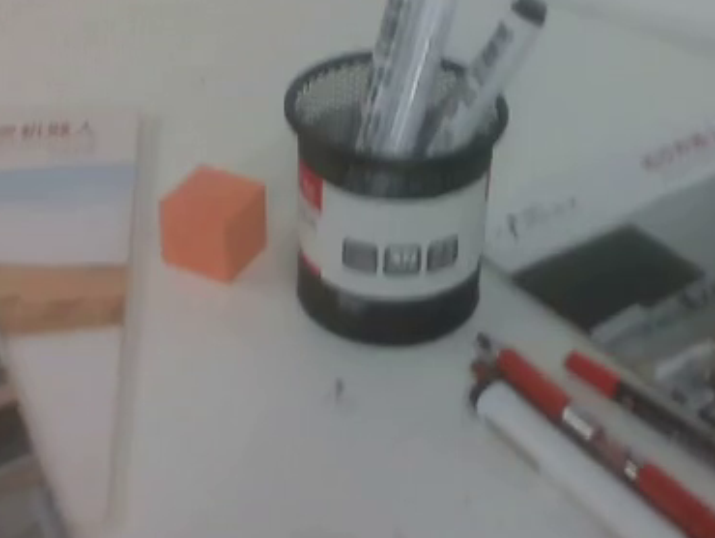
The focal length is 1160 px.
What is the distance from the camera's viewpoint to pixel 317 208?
0.491 m

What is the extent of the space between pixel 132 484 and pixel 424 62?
0.686ft

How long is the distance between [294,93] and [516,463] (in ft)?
0.593

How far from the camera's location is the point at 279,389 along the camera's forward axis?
49.7 cm

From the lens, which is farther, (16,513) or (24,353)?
(24,353)

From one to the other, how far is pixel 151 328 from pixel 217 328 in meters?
0.029

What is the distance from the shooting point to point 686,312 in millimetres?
538

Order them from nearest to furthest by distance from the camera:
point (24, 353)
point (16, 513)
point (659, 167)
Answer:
point (16, 513)
point (24, 353)
point (659, 167)

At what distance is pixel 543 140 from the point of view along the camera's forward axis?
2.189 ft

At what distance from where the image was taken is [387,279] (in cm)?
49.5

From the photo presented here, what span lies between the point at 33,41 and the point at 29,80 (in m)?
0.052

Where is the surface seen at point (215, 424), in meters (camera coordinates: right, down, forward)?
(-0.057, 0.063, 0.480)

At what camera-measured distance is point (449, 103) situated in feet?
1.643

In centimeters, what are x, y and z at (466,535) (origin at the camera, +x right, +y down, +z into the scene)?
(4.0, 9.8, 43.3)

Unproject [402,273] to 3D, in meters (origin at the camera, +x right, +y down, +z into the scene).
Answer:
(0.019, 0.002, 0.493)

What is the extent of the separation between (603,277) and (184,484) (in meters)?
0.226

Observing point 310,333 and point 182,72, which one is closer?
point 310,333

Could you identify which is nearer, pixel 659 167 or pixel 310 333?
pixel 310 333

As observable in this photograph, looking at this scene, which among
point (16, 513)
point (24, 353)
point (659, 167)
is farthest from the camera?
point (659, 167)

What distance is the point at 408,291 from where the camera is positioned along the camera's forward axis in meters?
0.499

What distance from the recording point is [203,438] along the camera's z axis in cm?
47.3

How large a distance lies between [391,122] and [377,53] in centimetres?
4.0

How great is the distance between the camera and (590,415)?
48.2 centimetres
